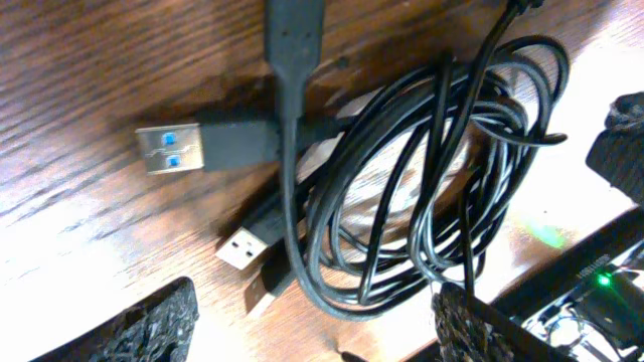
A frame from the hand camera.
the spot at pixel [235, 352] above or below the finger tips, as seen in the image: below
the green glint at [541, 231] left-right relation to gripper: right
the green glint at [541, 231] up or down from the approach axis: down
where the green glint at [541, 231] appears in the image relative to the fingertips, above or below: above
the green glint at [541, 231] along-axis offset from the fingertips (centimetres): 15.2
